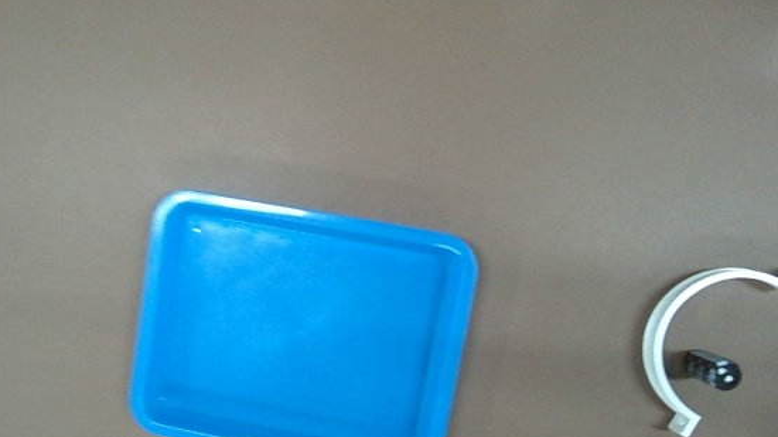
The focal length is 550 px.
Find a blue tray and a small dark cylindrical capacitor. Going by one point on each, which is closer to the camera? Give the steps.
Blue tray: at (302, 335), depth ≈ 59.0 cm
Small dark cylindrical capacitor: at (716, 371), depth ≈ 51.2 cm
Depths: 51.2 < 59.0
Answer: small dark cylindrical capacitor
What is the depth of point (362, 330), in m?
0.584
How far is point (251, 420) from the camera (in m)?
0.604
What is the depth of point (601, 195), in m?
0.554
